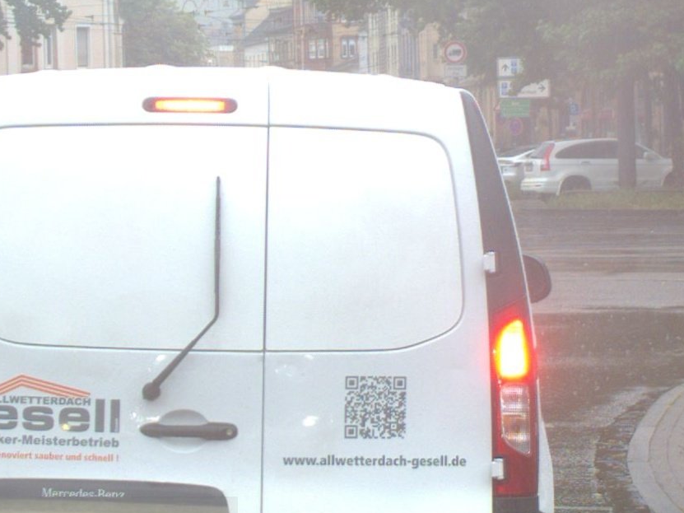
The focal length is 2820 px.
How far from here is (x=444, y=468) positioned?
22.5 feet

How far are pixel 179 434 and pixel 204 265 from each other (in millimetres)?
413

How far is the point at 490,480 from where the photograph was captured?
22.6ft

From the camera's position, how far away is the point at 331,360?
6857 millimetres

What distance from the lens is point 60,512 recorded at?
686 cm

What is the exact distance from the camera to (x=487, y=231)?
272 inches

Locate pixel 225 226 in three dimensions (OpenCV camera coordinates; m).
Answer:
(-0.28, -0.07, 6.85)

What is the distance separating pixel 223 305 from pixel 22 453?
608 mm

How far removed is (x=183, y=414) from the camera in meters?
6.86

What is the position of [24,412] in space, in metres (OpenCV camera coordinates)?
(-0.77, 0.38, 6.87)

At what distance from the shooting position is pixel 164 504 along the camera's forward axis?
685 centimetres

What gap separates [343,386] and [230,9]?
3.11 ft

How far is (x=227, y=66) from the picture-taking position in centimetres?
686

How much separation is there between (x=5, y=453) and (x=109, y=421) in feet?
0.94

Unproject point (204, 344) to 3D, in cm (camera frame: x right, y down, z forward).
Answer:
(-33, 21, 684)

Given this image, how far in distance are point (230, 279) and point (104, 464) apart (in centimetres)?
54

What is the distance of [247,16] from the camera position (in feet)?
22.6

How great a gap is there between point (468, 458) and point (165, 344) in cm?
79
